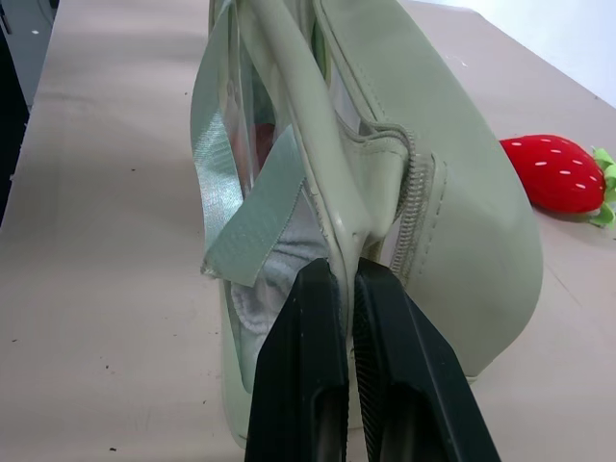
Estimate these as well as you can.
Which is farther away in this picture, the spot at (327, 206) or the fabric at (282, 272)? fabric at (282, 272)
Guess how far the spot at (198, 361) is from the lens. I need it in cm. A rough figure will do. Digits only. 19
Tell me how far into the scene the spot at (381, 76) sits, measured from the camera. I need it in cm. A rough figure will do. Digits only. 12
Work out how far the spot at (606, 162) is from the camera's viewpoint. I need it in cm. A rough figure will do. Digits only. 32
What distance separates the spot at (572, 143) from the camera? I need it in cm. A rough figure will do. Digits only. 33
depth from camera for the spot at (371, 117)
I need it in cm. A rough figure will do. Digits only. 11
Where along the depth axis is the spot at (141, 172), counting from the camera? I need it in cm. A rough figure will do. Digits only. 28
